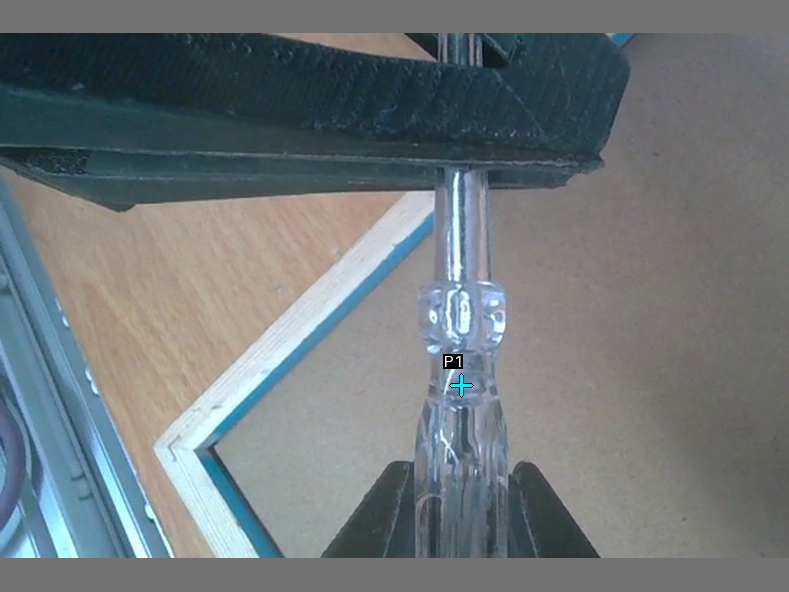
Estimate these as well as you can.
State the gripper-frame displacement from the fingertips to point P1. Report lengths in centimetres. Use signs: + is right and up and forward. [0.0, 2.5, -0.4]
